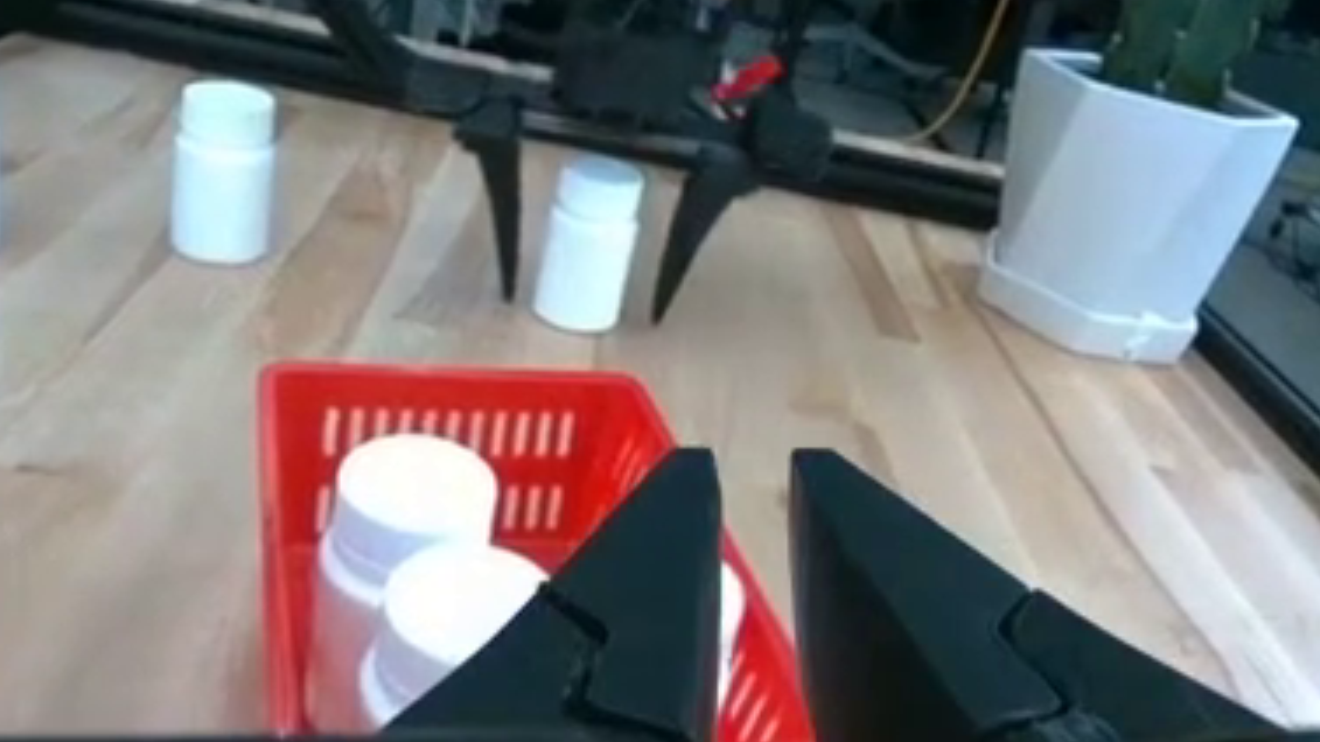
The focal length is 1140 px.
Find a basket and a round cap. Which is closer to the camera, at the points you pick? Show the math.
Basket: pixel (572, 439), depth ≈ 36.0 cm
Round cap: pixel (229, 110), depth ≈ 47.5 cm
Compare the depths: 36.0 < 47.5
Closer: basket
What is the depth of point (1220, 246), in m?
0.607
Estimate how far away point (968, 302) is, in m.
0.656
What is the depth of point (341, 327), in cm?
47.1
